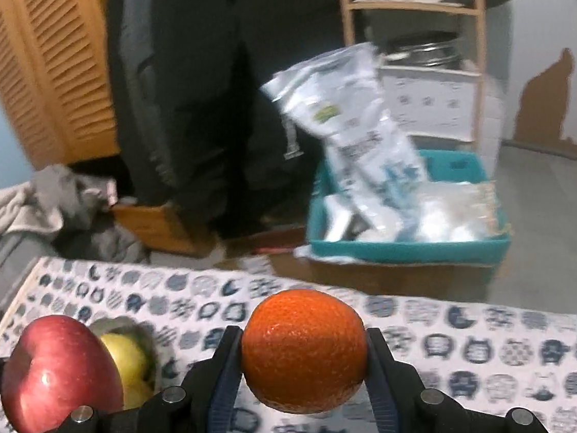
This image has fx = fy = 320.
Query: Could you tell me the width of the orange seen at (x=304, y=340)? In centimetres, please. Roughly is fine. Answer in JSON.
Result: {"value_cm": 4}
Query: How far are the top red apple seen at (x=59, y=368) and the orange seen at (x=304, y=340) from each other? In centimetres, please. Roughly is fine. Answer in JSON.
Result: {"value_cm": 11}
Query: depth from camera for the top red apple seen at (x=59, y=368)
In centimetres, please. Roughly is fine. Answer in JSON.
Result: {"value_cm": 10}
